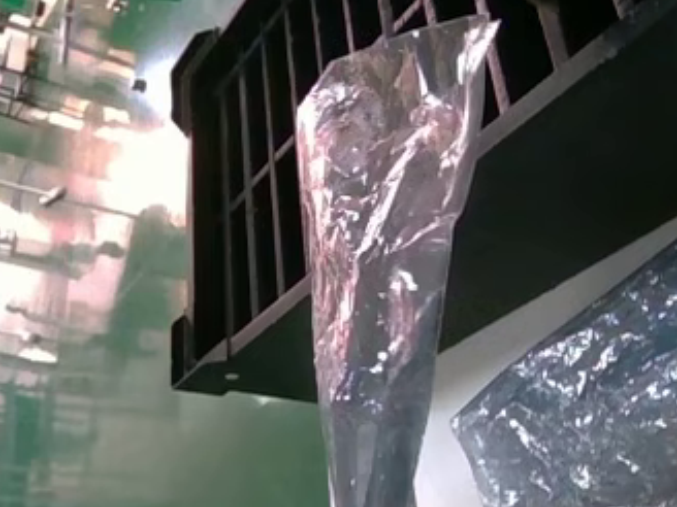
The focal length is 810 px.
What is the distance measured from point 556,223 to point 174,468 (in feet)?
10.168

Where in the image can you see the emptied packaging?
[380,326]

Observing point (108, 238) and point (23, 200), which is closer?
point (108, 238)

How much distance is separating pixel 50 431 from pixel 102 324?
0.949 m

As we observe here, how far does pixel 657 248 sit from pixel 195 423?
9.752 feet

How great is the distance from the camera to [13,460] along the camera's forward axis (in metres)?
5.507

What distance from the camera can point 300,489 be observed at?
2.503m

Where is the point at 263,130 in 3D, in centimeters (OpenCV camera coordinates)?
(-6.4, -10.2, 69.1)

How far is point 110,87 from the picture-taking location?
5.205m

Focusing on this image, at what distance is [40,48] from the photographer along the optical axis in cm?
663.5

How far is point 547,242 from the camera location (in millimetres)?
490

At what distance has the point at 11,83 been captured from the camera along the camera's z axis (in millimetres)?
6588

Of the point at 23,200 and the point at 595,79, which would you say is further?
the point at 23,200

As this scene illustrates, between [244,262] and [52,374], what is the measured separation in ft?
15.927

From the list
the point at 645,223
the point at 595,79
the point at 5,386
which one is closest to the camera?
the point at 595,79

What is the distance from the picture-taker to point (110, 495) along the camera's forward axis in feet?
12.675

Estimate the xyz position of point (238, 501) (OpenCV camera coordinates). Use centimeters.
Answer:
(-35.8, 88.8, 282.2)

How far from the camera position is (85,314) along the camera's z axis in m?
4.789
